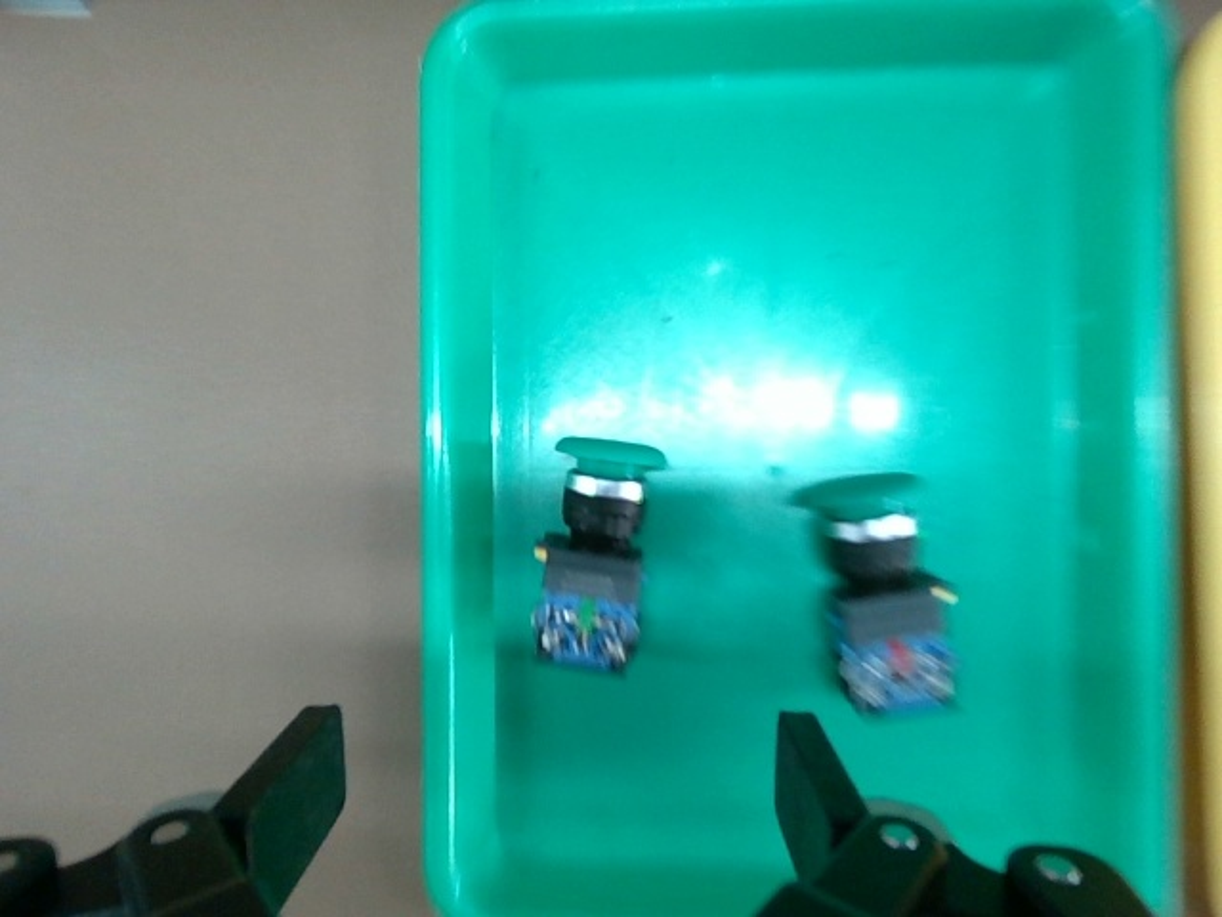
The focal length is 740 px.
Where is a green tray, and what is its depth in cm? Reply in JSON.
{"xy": [800, 228], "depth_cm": 27.5}
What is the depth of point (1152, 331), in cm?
24.6
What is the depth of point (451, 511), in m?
0.263
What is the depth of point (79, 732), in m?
0.293
